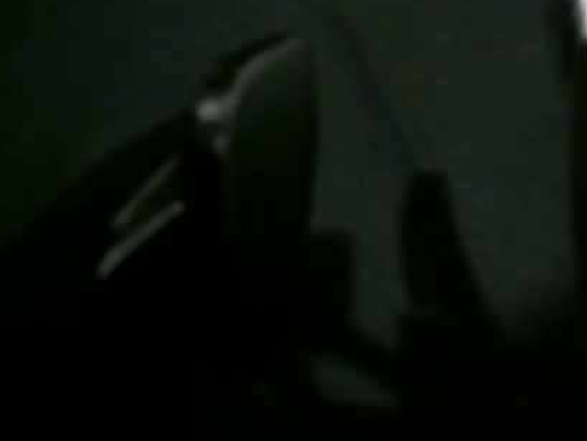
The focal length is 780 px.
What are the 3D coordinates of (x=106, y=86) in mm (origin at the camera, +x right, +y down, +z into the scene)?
(-72, -54, 333)

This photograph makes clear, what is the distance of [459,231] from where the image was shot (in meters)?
0.28

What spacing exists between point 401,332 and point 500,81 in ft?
0.32

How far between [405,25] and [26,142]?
6.25 inches

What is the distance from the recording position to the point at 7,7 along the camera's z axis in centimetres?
35.5

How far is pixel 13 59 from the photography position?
34.9 cm

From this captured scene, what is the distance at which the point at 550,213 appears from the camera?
26.6cm

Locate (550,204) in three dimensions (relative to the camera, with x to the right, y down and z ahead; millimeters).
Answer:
(91, -5, 266)

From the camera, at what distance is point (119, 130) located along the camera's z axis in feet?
1.07

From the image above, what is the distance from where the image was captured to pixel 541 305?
0.26m

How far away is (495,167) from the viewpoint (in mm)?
275

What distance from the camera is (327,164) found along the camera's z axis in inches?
11.66

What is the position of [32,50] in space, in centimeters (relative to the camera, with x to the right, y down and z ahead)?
(-10.4, -7.1, 34.7)

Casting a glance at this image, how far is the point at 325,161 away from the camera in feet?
0.97
